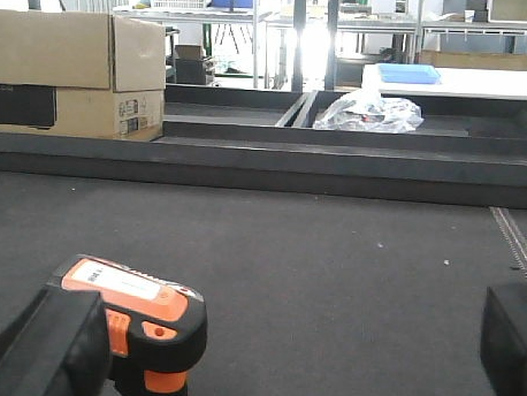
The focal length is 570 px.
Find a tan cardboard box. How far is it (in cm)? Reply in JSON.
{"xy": [69, 111], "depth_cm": 104.7}
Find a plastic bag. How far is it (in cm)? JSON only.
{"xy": [358, 111], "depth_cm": 169.3}
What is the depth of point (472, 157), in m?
1.199
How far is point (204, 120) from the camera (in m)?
1.734
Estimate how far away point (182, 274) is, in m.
0.736
